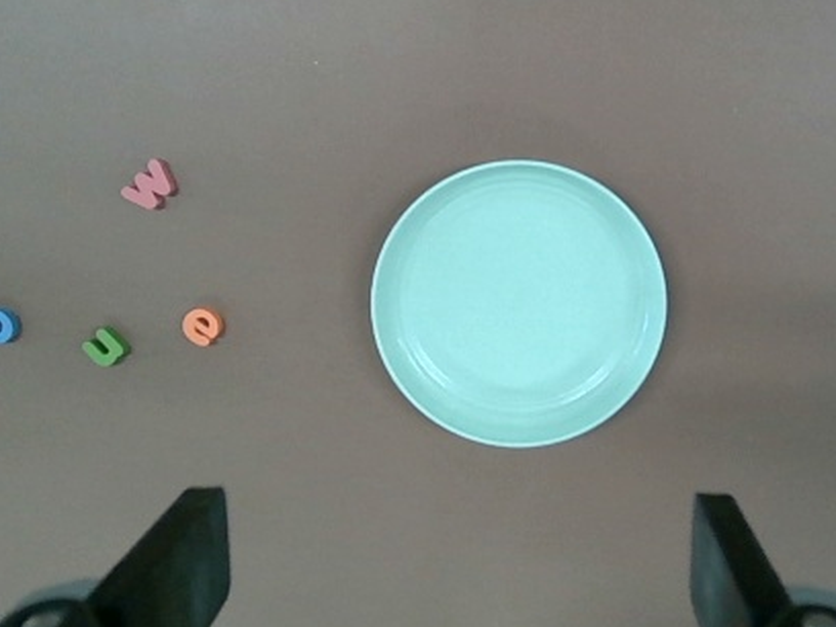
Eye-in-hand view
Input: Is the blue plate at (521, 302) right of the gripper or left of it?
[a] right
[b] left
Output: a
Input: tcp to the blue plate along the approach axis, how far
[a] 71 inches
[b] 15 inches
[c] 33 inches
Output: b
